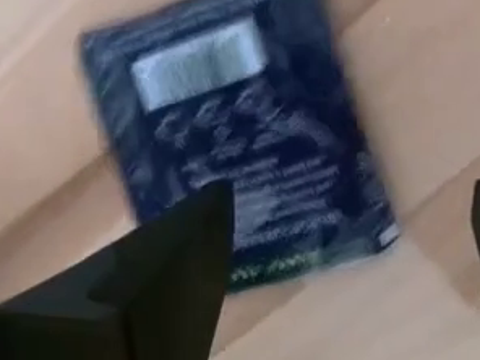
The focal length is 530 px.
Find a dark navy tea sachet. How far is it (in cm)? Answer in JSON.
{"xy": [232, 119], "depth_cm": 12.6}
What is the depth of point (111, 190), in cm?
13.8
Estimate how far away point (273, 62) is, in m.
0.122
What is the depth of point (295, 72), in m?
0.122
